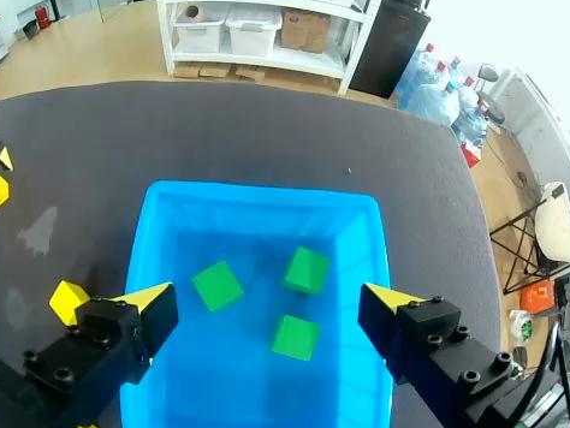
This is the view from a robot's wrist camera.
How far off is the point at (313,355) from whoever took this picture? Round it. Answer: Maybe 7in.
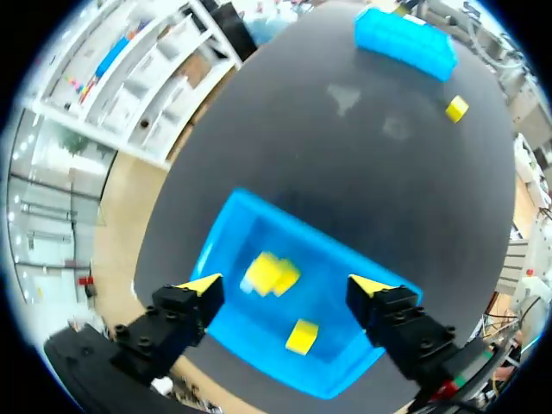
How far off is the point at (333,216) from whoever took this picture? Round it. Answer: Maybe 9in.
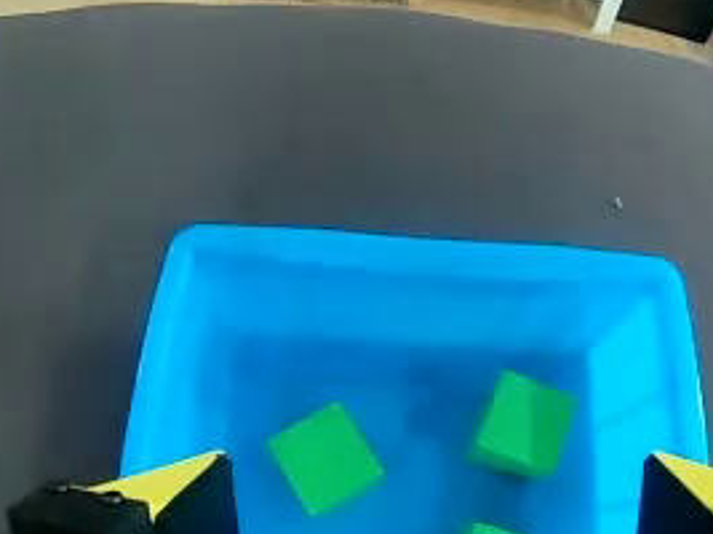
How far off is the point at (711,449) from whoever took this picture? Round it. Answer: Maybe 8in.
